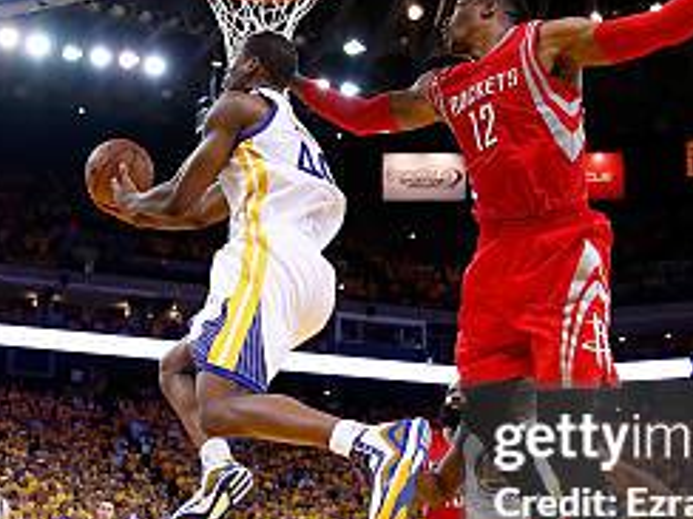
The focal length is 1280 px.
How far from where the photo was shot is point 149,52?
86.1ft

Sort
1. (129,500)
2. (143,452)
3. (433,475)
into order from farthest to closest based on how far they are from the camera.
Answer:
(143,452) > (129,500) > (433,475)

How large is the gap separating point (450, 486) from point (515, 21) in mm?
1831

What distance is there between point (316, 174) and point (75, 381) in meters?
27.5

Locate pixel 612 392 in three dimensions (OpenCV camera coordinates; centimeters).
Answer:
(95, 48, 464)

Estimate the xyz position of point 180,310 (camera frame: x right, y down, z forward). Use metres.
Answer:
(-4.02, 1.24, 30.86)

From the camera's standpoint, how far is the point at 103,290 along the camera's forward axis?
30.1m

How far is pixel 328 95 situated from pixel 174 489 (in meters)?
22.9

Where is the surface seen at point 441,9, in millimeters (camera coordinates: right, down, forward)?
(1688, -4457, 22991)

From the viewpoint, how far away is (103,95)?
29539 millimetres

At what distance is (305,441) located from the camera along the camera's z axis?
414cm

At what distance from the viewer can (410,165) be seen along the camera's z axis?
3056cm

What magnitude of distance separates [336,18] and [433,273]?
12626mm

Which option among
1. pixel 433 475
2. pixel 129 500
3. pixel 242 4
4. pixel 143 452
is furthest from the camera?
pixel 143 452

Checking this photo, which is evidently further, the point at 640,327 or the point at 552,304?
the point at 640,327

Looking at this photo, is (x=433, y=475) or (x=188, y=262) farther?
(x=188, y=262)

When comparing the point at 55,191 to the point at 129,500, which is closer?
the point at 129,500

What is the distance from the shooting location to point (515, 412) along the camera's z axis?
4353 millimetres

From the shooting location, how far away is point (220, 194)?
15.0ft

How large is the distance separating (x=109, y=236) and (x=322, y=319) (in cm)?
2792

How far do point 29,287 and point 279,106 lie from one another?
2603 cm

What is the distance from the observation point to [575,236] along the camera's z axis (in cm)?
436

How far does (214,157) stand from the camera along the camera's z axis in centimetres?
439
